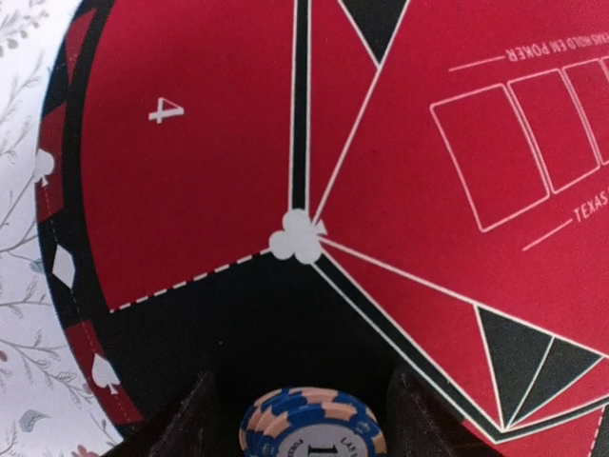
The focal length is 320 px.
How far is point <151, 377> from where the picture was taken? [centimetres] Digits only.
9.6
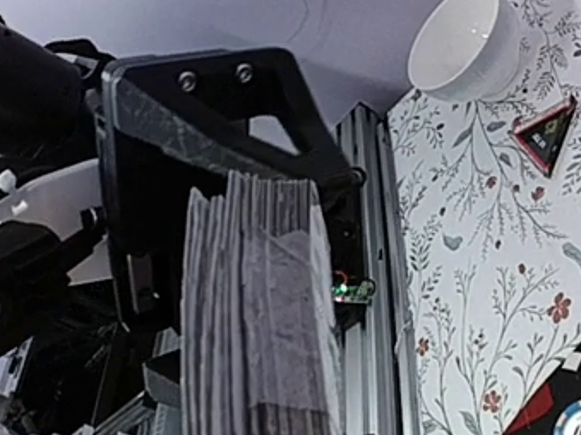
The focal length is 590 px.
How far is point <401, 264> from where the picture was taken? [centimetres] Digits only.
52.4
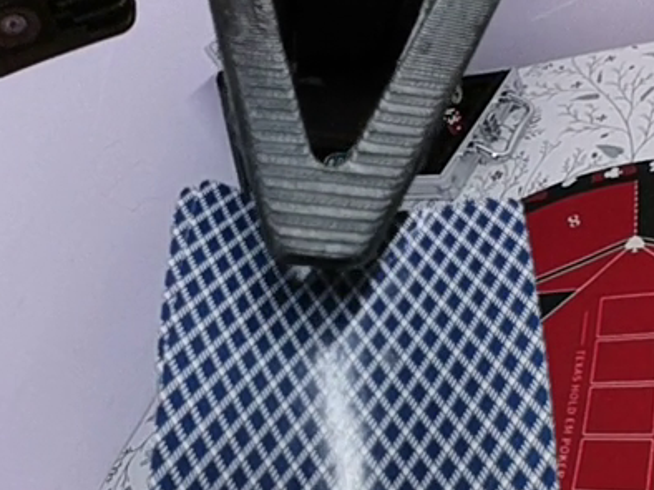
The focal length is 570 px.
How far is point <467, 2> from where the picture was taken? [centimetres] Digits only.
8.6
